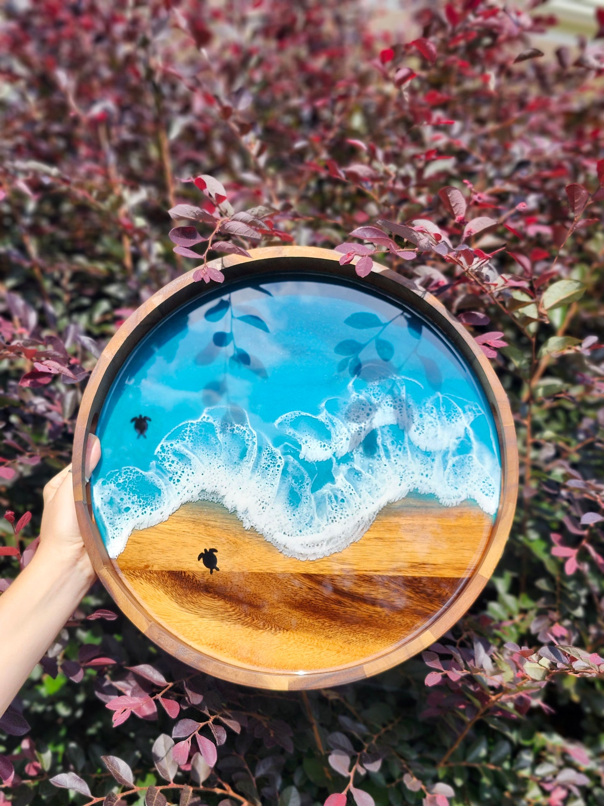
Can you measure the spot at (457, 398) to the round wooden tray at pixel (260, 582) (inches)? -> approximately 8.7 inches
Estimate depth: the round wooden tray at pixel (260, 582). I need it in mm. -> approximately 530 millimetres
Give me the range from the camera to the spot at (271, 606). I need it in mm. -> approximately 529 millimetres
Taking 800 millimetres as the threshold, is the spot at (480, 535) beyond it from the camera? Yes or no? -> no
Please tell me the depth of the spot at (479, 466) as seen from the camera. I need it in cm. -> approximately 53.9 centimetres
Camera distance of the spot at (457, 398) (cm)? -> approximately 54.3 centimetres
